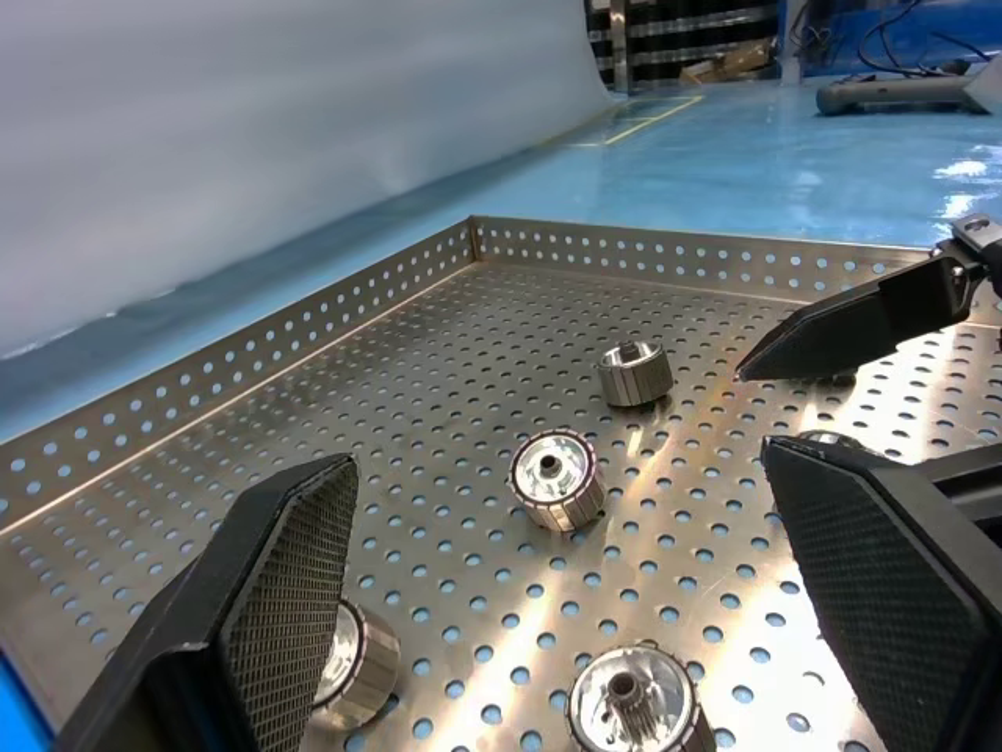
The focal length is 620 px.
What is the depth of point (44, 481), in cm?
30.7
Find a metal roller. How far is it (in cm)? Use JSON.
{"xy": [634, 372], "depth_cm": 30.1}
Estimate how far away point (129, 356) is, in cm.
44.9
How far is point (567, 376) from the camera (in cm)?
34.4
